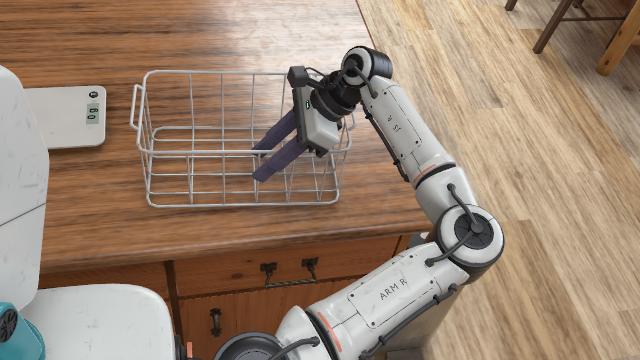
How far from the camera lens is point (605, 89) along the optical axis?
2950 mm

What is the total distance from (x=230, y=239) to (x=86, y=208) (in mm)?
267

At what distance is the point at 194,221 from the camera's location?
1.077 metres

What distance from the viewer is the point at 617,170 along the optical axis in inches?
102.23

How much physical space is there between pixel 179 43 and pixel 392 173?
1.954ft

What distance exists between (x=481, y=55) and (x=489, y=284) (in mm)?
1346

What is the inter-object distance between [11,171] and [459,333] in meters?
1.797

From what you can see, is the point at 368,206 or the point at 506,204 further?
the point at 506,204

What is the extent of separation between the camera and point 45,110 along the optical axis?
1.179 meters

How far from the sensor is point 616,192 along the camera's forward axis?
251.2cm

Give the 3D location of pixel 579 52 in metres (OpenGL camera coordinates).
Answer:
(1.375, 0.676, -3.124)

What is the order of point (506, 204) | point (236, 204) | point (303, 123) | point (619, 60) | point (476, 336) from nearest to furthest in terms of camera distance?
point (303, 123) → point (236, 204) → point (476, 336) → point (506, 204) → point (619, 60)

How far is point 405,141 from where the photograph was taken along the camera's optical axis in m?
0.804

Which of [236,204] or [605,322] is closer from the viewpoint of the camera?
[236,204]

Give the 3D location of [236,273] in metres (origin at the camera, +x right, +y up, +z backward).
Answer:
(-0.166, -0.186, -1.174)

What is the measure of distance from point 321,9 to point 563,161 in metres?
1.542

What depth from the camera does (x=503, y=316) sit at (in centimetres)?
206.8

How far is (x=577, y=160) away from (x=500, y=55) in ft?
2.376

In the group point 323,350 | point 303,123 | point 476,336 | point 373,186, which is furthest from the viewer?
point 476,336

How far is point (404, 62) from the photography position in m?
2.893

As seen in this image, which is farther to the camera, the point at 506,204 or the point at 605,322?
the point at 506,204

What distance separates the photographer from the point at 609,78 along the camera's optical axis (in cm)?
301.2

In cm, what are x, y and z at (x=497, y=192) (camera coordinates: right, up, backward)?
(73.2, -5.2, -243.0)
